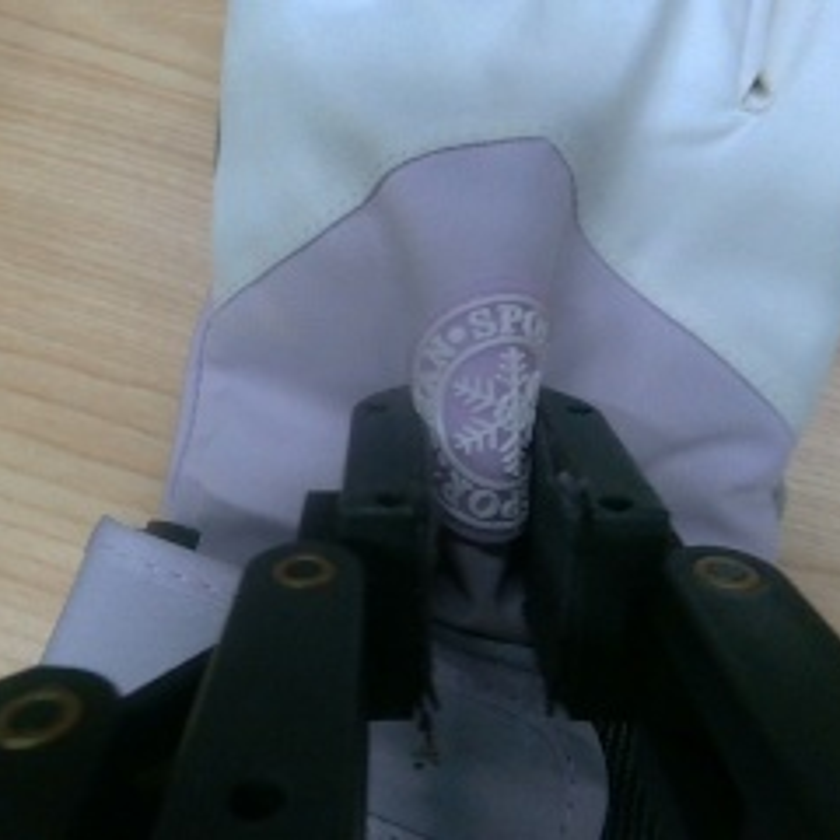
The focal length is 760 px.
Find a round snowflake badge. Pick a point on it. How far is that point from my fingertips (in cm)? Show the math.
Where the fingertips would meet: pixel (454, 463), depth ≈ 11.2 cm
Round snowflake badge: pixel (481, 344), depth ≈ 8.7 cm
Forward = object depth − fingertip depth = 8.7 − 11.2 = -2.5 cm
Right of the fingertips ≈ 0.1 cm
Down from the fingertips ≈ -1.5 cm
Straight-line distance = √(forward² + right² + down²) = √((-2.5)² + 0.1² + (-1.5)²) = 2.9 cm
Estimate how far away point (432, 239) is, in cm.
8.8
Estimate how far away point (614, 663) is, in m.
0.07
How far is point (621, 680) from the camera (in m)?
0.07
